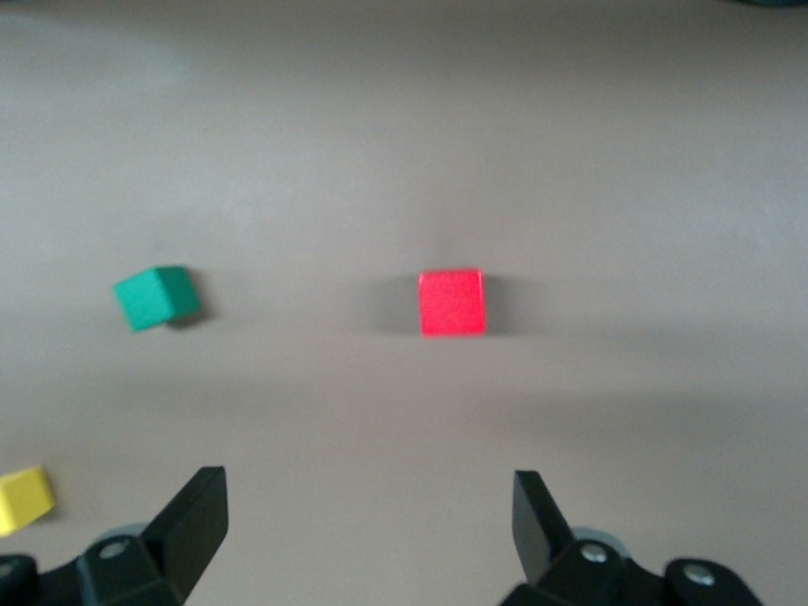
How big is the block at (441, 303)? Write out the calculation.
Real span ~ 5.6 cm
Edges: (419, 305), (484, 301)
Span in pixels = sqrt((484 - 419)**2 + (305 - 301)**2) = 65 px
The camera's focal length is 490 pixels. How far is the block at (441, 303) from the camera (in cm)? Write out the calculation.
Distance from the camera = focal length * real span / span in pixels = 490 * 5.6 / 65 = 42.2 cm
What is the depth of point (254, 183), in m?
0.477
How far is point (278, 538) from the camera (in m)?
0.522
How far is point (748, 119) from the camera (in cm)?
42.0
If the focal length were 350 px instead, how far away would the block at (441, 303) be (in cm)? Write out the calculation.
Distance from the camera = focal length * real span / span in pixels = 350 * 5.6 / 65 = 30.2 cm
